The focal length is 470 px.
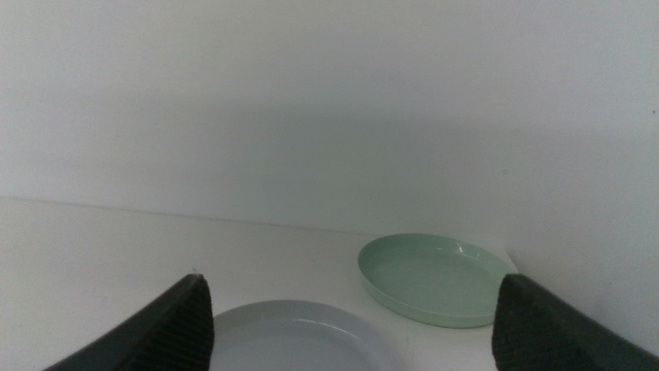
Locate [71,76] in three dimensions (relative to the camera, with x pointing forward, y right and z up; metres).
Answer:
(0.609, -0.336, 0.140)

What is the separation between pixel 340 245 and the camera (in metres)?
0.622

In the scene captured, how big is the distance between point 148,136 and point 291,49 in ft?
0.743

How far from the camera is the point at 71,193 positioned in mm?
664

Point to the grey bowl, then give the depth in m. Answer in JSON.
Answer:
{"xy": [299, 335], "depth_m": 0.433}

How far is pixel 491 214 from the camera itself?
652 mm

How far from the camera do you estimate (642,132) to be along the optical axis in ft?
1.971

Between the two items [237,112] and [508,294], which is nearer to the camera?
[508,294]

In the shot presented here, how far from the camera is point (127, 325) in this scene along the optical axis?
9.0cm

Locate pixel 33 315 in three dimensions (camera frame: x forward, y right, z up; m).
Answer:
(0.414, -0.262, -0.116)

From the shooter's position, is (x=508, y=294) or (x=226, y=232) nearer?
(x=508, y=294)

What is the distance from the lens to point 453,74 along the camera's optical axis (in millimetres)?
593

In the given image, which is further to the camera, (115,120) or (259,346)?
(115,120)

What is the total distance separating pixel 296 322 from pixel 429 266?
0.713 ft

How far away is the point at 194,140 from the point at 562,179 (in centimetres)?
49.8

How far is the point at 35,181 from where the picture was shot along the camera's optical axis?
2.170 feet

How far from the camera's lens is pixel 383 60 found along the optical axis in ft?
1.938

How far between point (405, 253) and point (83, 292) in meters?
0.376
